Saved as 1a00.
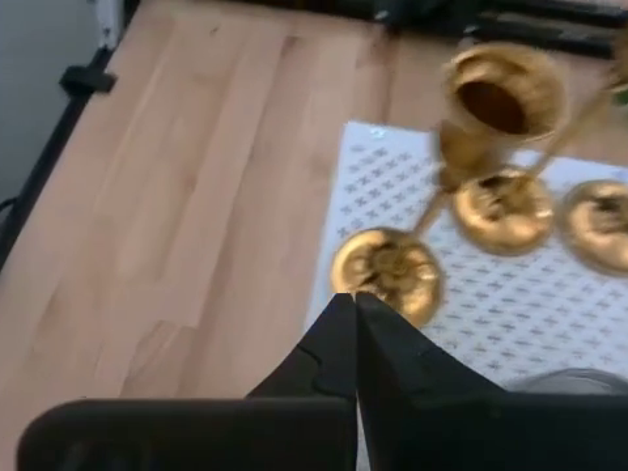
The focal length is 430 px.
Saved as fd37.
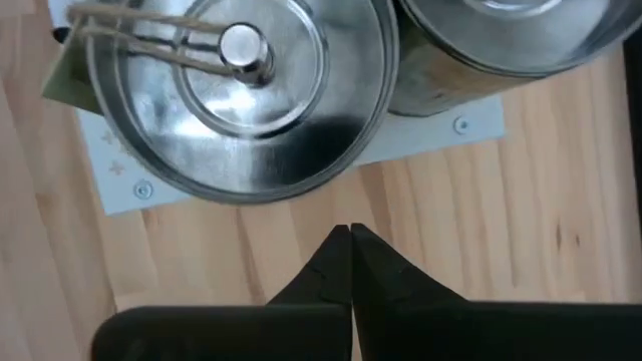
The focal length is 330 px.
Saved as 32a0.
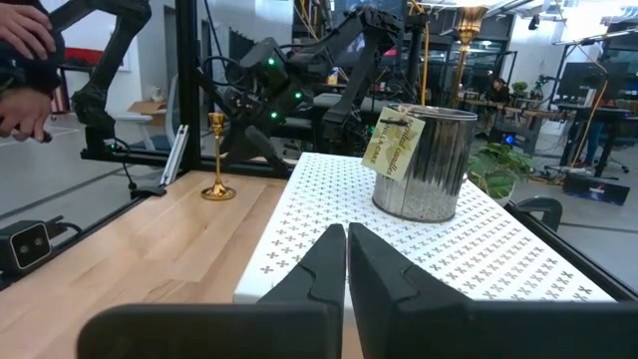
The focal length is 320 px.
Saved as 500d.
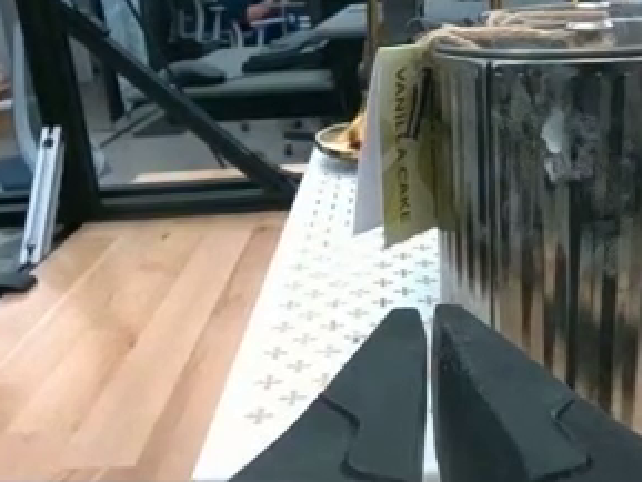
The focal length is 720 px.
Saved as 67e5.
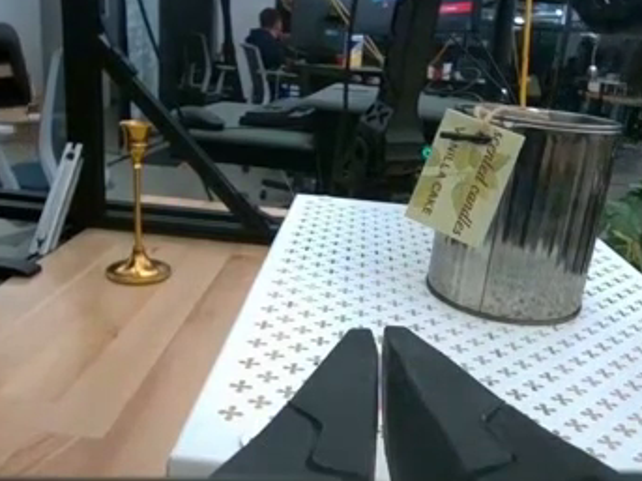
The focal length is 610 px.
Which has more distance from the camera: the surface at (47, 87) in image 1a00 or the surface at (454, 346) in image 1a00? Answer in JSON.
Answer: {"estimate": "surface at (47, 87) in image 1a00"}
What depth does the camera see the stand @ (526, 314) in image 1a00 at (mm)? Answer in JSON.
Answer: {"estimate_mm": 248}
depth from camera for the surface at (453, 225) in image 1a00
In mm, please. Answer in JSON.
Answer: {"estimate_mm": 269}
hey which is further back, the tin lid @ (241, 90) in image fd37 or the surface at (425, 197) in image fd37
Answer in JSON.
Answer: {"estimate": "surface at (425, 197) in image fd37"}
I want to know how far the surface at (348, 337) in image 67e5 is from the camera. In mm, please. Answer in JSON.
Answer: {"estimate_mm": 101}
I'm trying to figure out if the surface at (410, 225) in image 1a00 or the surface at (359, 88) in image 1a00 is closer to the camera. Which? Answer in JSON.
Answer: {"estimate": "surface at (410, 225) in image 1a00"}
